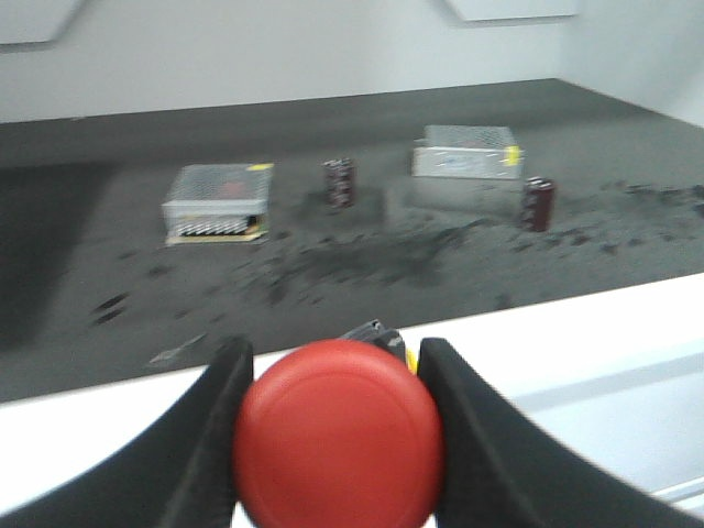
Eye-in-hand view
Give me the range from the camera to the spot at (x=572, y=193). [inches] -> Estimated at 26.1 in.
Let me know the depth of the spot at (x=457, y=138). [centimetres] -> About 72.8 cm from the camera.
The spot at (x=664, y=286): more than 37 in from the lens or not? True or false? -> false
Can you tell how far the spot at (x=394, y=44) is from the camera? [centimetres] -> That's 106.0 cm.
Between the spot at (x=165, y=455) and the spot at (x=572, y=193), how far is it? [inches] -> About 26.3 in.
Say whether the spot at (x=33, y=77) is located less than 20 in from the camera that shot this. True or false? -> false
